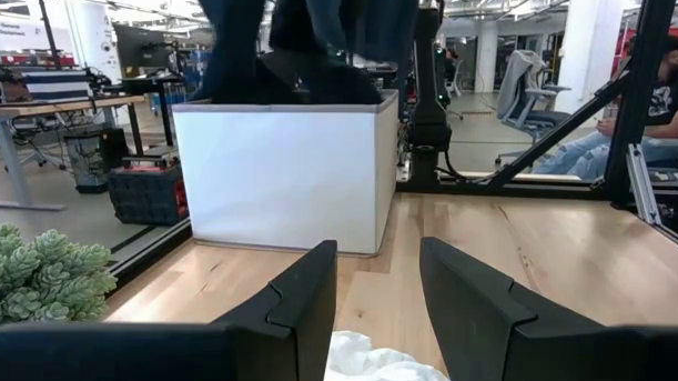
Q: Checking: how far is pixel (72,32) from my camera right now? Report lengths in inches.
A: 160.5 in
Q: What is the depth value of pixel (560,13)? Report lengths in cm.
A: 416.4 cm
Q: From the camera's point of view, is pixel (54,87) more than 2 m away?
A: yes
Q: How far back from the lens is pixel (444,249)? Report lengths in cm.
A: 9.3 cm
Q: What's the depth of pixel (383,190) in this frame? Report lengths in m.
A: 0.547 m
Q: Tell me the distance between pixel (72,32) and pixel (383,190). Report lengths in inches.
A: 196.8 in
